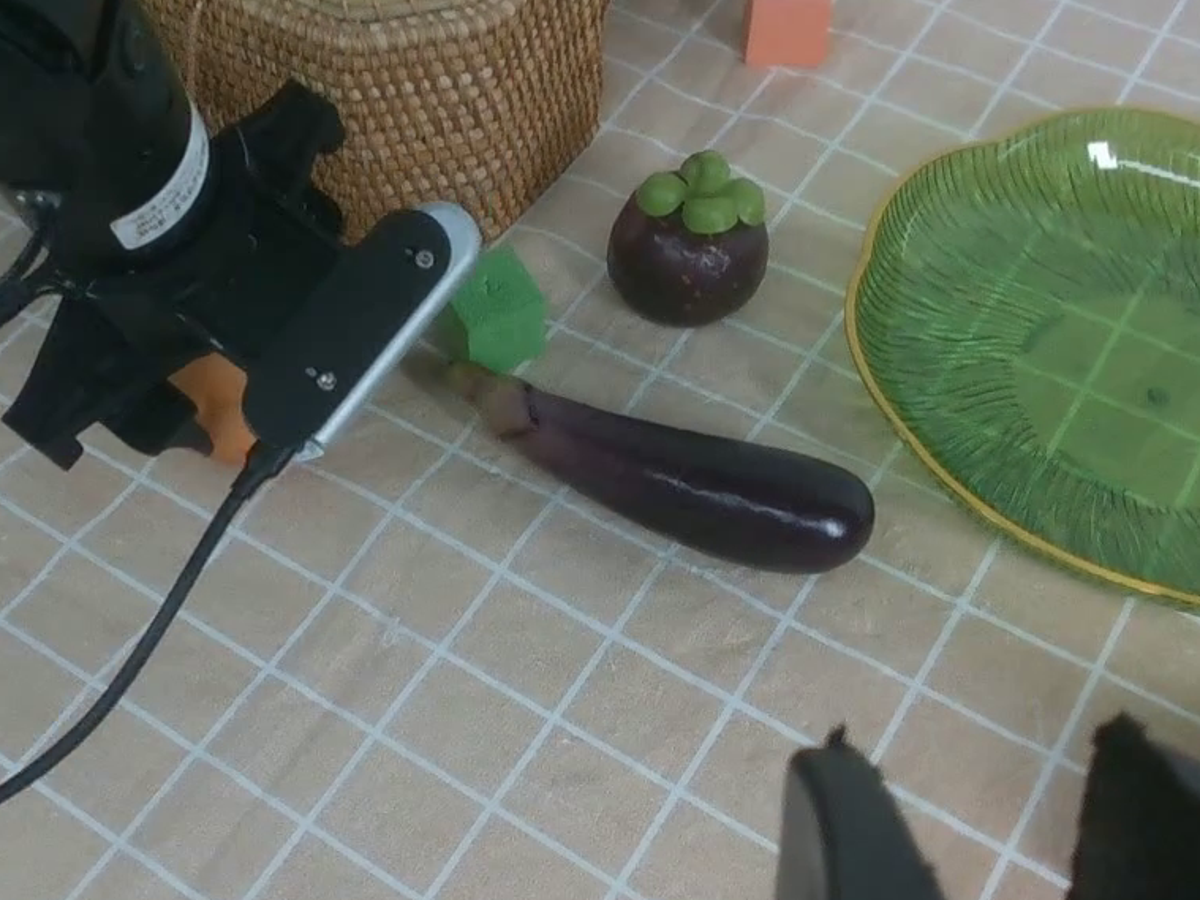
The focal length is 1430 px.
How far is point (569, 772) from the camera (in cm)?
48.2
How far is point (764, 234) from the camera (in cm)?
57.7
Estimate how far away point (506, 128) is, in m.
0.59
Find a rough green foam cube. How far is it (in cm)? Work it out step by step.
Position in the image: (495, 304)
Edges: (462, 330), (540, 291)
Size in pixels = √((540 - 462)² + (330 - 291)²) = 87 px
True size ≈ 3.5 cm
Depth = focal length × true size / size in pixels = 1430 × 3.5 / 87 = 57.5 cm
